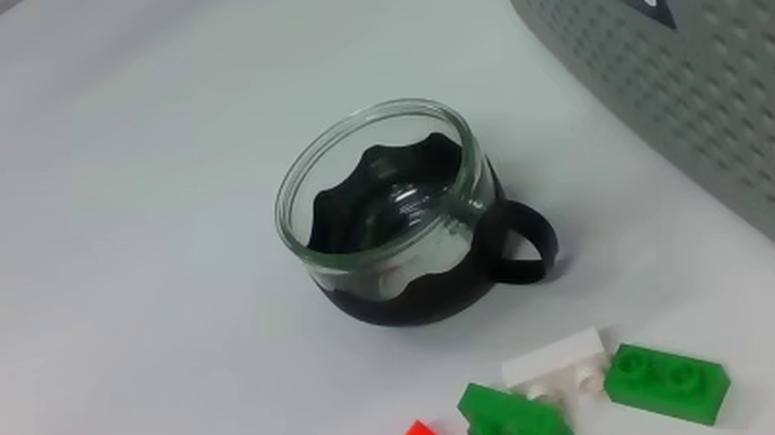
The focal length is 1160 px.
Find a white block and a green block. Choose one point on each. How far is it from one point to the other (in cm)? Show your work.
White block: at (562, 370), depth ≈ 35.2 cm
Green block: at (660, 382), depth ≈ 33.7 cm
Offset across the image ≈ 2.5 cm
Depth offset = 35.2 − 33.7 = 1.5 cm
Distance = √(offset across the image² + depth offset²) = √(2.5² + 1.5²) = 2.9 cm
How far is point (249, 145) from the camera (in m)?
0.527
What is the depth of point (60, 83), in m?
0.653
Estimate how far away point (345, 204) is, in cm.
42.8
